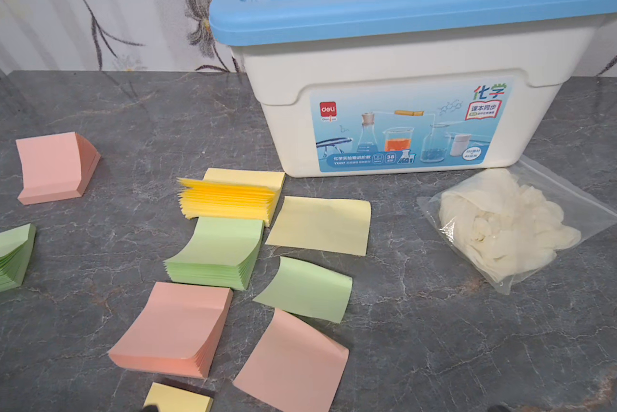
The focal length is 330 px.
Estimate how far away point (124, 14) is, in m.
0.548
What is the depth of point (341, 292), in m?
0.307
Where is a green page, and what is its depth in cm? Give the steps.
Position in the image: (308, 290)
Opposite edges: (273, 279), (348, 302)
Apparent size = √((348 − 273)² + (302 − 279)²) = 78 px
Actual size ≈ 7.7 cm
Depth = focal length × actual size ÷ apparent size = 330 × 7.7 ÷ 78 = 32.6 cm
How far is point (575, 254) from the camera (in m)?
0.311
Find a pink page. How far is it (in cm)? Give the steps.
Position in the image: (292, 371)
Opposite edges: (256, 346), (335, 392)
Apparent size = √((335 − 256)² + (392 − 346)²) = 91 px
Actual size ≈ 7.7 cm
Depth = focal length × actual size ÷ apparent size = 330 × 7.7 ÷ 91 = 27.9 cm
